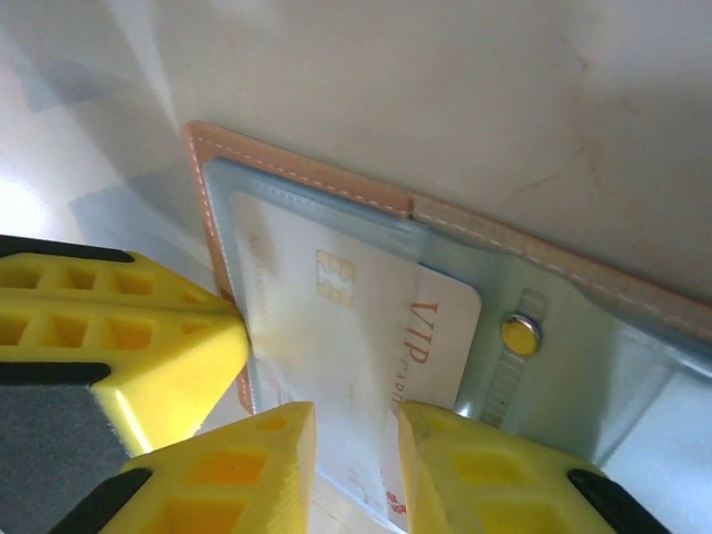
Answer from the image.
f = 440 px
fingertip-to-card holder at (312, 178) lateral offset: left 0.9cm
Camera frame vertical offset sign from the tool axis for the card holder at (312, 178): up
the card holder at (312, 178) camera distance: 8.2cm
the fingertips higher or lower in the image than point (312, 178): lower
